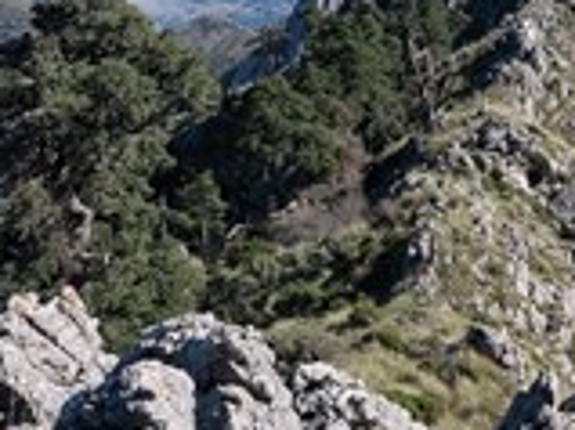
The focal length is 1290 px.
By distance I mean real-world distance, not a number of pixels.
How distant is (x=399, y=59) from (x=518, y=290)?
24124 millimetres

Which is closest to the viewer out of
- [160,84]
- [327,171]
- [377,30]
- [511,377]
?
[511,377]

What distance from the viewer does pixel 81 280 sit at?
134 feet

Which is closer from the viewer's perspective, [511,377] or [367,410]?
[367,410]

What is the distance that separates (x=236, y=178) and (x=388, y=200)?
9.18 m

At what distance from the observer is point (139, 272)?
38832 mm

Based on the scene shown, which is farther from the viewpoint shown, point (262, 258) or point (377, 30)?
point (377, 30)

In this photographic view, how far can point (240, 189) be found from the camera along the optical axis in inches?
2278

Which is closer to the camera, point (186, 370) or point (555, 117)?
point (186, 370)

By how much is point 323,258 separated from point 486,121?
14.2 m

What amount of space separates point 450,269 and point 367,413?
27.0 metres

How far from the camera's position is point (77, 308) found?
106 feet

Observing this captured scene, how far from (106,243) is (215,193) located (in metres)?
13.2

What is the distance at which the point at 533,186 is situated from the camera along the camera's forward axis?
2199 inches

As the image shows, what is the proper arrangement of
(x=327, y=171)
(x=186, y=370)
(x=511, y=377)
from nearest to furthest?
(x=186, y=370)
(x=511, y=377)
(x=327, y=171)

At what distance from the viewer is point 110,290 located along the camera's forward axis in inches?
1473

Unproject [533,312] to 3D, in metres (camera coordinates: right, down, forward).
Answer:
(8.38, 3.40, 45.43)

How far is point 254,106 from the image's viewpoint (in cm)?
5447

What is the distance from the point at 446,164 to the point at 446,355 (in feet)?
57.1

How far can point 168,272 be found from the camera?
3997 cm

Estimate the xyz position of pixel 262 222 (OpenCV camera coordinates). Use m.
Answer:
(-1.18, 0.32, 54.72)

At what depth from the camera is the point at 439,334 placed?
39546 mm

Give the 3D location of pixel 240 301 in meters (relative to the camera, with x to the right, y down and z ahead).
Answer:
(-1.71, 3.03, 44.64)
